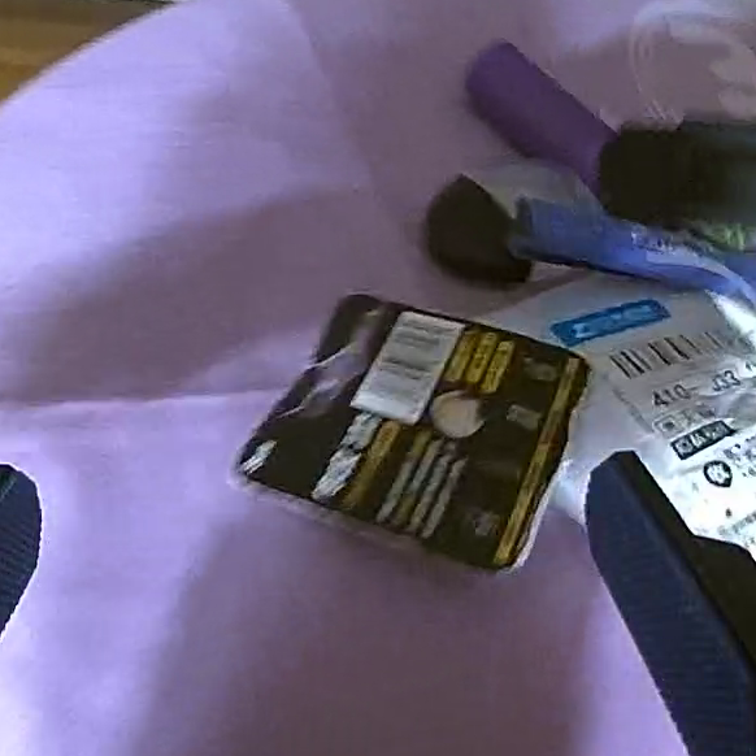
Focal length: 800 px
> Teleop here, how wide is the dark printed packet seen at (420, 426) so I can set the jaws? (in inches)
2.4 inches.
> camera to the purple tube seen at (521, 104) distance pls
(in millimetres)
250 millimetres.
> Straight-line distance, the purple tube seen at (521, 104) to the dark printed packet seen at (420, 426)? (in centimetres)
12.7 centimetres.
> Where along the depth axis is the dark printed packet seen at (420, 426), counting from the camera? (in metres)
0.167 metres.
